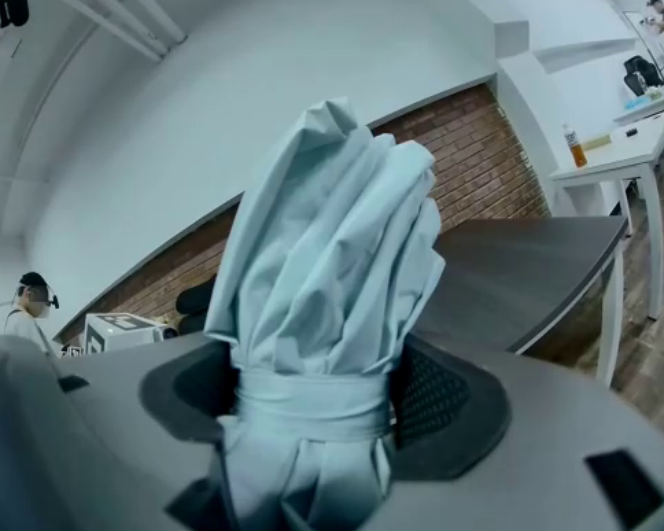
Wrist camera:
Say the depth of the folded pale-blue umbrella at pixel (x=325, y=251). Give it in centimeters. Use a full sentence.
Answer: The folded pale-blue umbrella at pixel (x=325, y=251) appears at a camera distance of 6.7 cm.
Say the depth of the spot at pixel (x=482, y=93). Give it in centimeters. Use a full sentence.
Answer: The spot at pixel (x=482, y=93) appears at a camera distance of 84.9 cm.
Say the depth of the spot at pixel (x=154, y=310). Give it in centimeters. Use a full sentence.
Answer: The spot at pixel (x=154, y=310) appears at a camera distance of 126.1 cm.
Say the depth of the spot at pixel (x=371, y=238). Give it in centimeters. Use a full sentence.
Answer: The spot at pixel (x=371, y=238) appears at a camera distance of 6.9 cm.
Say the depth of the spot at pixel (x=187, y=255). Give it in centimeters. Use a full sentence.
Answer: The spot at pixel (x=187, y=255) appears at a camera distance of 115.2 cm.
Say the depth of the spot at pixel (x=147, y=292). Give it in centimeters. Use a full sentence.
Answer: The spot at pixel (x=147, y=292) appears at a camera distance of 123.6 cm.
